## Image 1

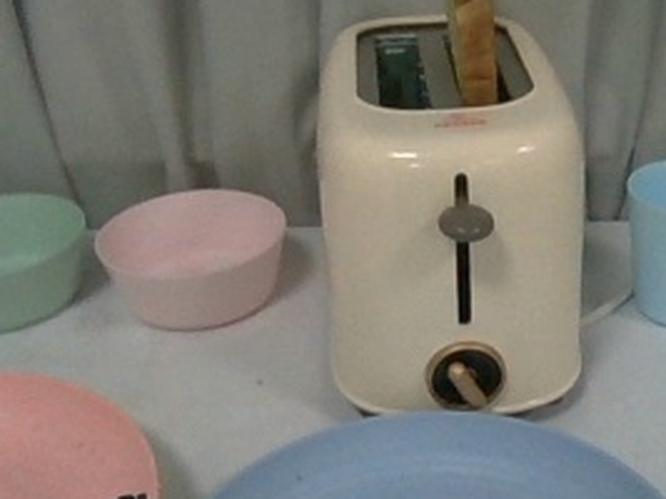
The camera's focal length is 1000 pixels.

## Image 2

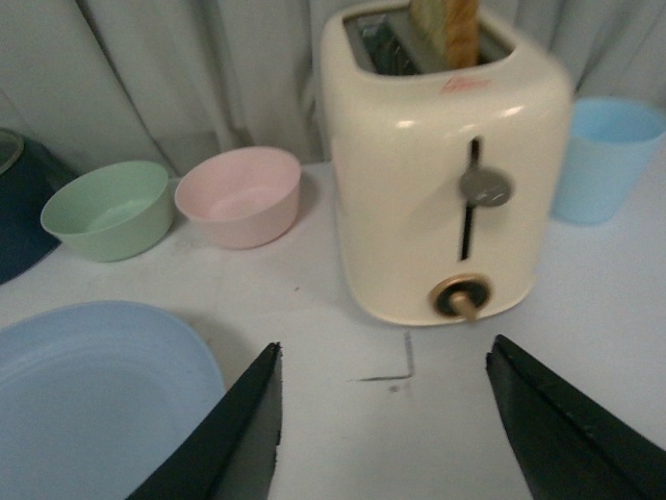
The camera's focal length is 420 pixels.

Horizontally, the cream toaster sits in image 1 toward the right.
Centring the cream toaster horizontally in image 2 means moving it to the left.
